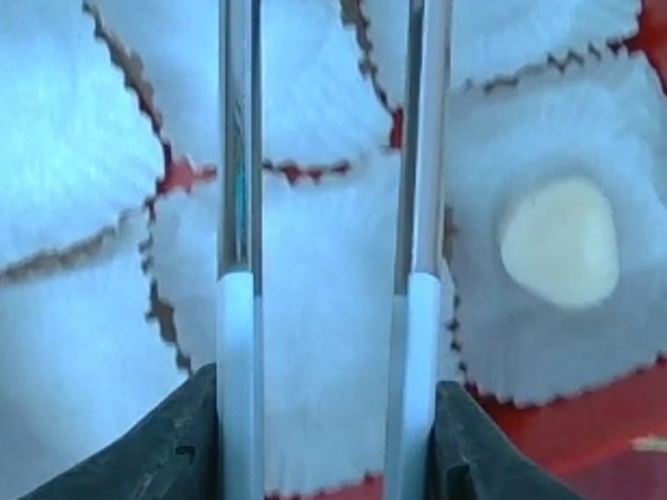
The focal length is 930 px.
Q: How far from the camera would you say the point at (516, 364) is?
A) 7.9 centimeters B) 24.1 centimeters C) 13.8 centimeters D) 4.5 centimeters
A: B
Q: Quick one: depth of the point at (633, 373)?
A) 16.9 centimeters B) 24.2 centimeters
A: B
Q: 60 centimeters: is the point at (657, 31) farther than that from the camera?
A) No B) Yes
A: A
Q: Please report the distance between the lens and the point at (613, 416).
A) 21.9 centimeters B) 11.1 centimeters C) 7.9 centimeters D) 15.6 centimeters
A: A
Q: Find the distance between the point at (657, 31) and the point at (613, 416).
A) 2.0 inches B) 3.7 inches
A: B
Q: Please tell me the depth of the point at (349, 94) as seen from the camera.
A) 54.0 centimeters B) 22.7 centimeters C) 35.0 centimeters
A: B
